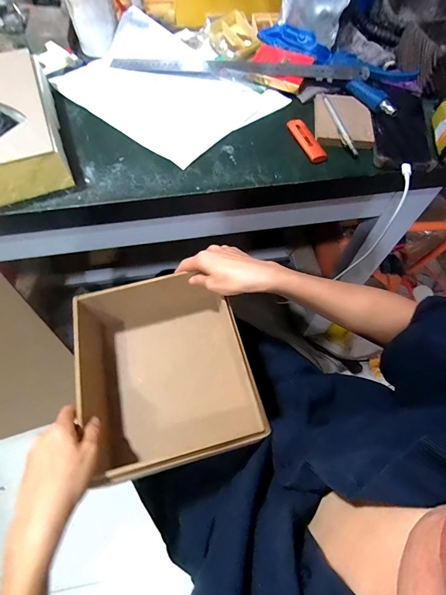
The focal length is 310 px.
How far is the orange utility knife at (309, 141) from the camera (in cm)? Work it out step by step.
Opposite edges: (291, 120), (322, 162)
Physical size across the line of sight ~ 7.4 cm
Size in the image = sqrt((322 - 291)**2 + (162 - 120)**2) = 52 px
Distance = focal length * physical size / size in the image = 310 * 7.4 / 52 = 44.1 cm
